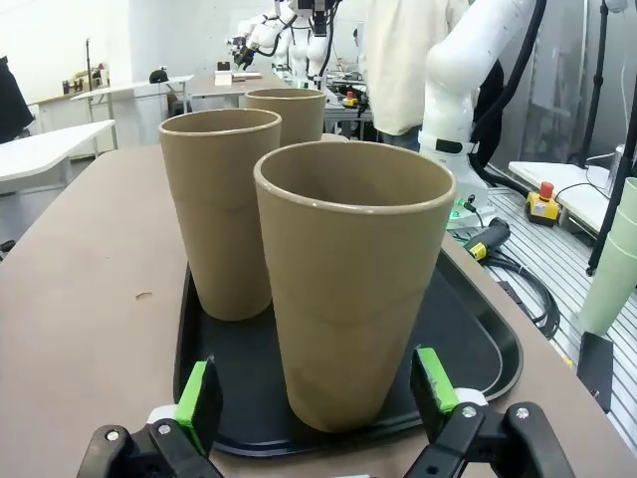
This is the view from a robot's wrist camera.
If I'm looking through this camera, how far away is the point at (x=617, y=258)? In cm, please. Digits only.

39.2

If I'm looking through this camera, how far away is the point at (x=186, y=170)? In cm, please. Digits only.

21.3

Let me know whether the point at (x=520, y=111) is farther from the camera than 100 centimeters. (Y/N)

Y.

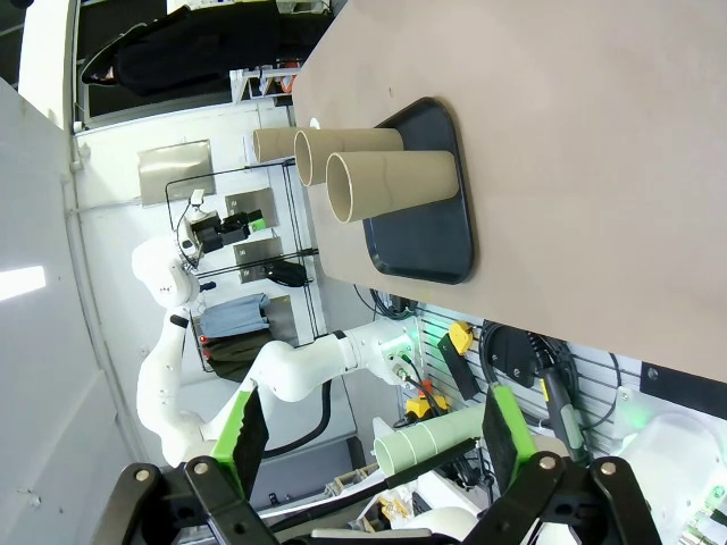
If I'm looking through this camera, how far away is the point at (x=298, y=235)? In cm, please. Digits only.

443.9

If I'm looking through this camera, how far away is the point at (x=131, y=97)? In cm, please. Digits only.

375.4

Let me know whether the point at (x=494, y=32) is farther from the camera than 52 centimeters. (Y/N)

N.

